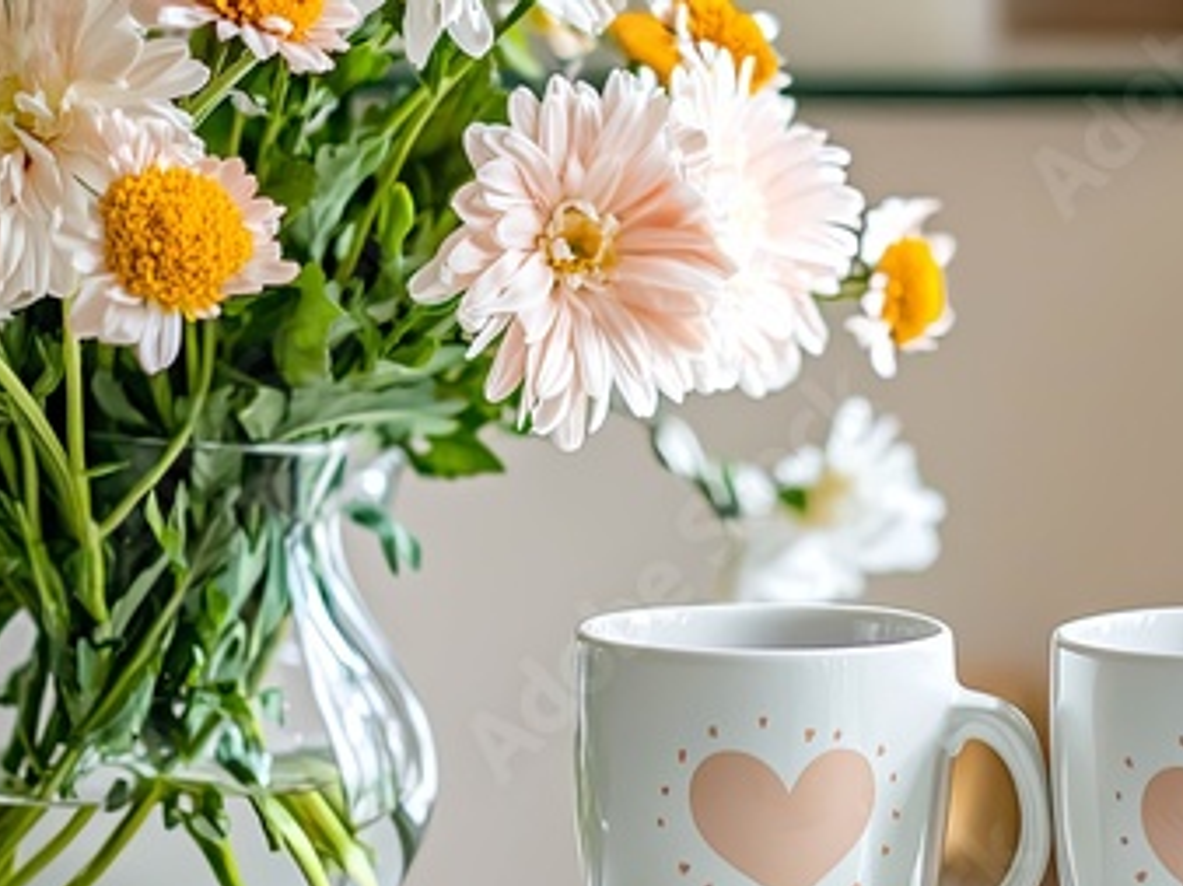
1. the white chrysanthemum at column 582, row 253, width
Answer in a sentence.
The span of the white chrysanthemum at column 582, row 253 from edge to edge is 3.1 inches.
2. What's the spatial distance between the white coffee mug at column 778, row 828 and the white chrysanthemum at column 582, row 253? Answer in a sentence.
The white coffee mug at column 778, row 828 and the white chrysanthemum at column 582, row 253 are 5.3 inches apart.
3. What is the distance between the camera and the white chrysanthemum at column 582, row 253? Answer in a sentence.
Seen from the camera, the white chrysanthemum at column 582, row 253 lies at a depth of 34.8 inches.
